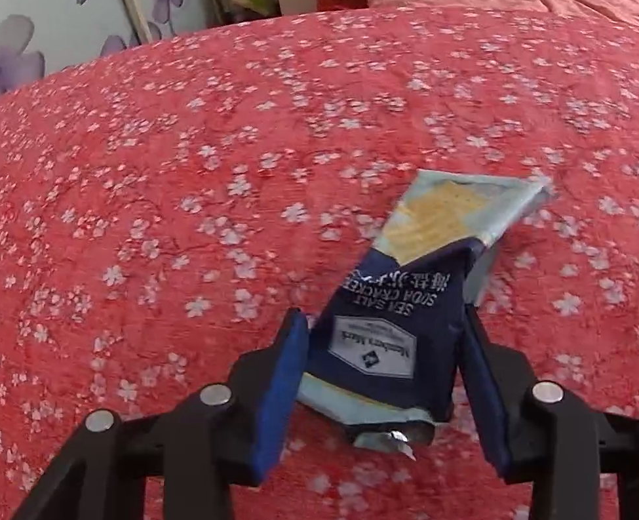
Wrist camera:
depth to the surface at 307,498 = 12 centimeters.
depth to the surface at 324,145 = 20 centimeters.
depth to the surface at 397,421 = 10 centimeters.
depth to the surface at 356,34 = 27 centimeters.
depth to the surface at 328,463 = 12 centimeters.
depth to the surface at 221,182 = 20 centimeters.
